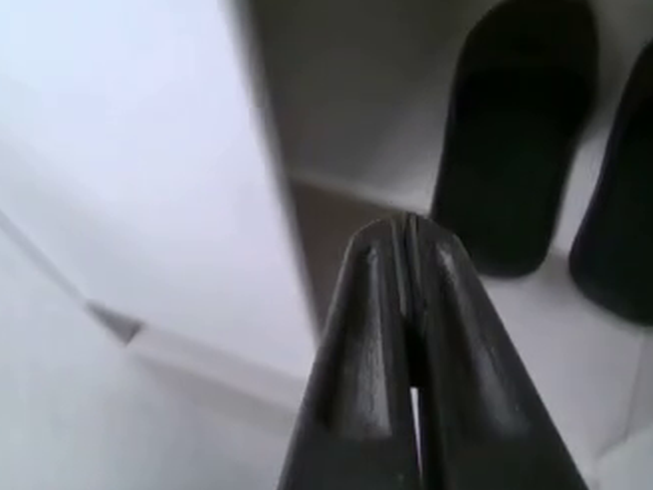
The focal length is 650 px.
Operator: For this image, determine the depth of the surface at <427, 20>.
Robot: 0.493 m
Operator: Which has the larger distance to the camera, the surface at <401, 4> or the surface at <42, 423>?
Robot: the surface at <42, 423>
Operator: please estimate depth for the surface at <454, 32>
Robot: 0.485 m
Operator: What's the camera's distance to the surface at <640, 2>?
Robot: 0.438 m
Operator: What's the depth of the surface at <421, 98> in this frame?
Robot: 0.471 m
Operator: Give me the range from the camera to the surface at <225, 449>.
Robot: 0.771 m
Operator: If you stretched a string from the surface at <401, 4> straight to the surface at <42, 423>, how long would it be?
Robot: 0.648 m
